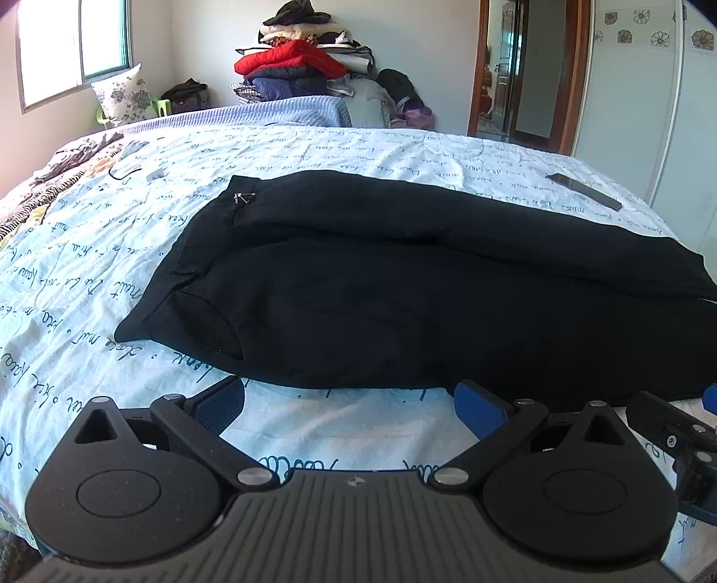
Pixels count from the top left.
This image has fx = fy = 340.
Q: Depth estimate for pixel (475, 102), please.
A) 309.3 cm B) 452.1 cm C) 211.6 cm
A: C
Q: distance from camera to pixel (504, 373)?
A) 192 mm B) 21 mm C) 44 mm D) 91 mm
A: A
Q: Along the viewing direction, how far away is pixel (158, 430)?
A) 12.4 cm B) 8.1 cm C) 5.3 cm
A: B
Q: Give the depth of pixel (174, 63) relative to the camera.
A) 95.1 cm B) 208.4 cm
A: B
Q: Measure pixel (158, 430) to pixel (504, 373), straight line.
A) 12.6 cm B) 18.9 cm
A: B
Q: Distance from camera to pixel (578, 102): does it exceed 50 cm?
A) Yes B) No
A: A
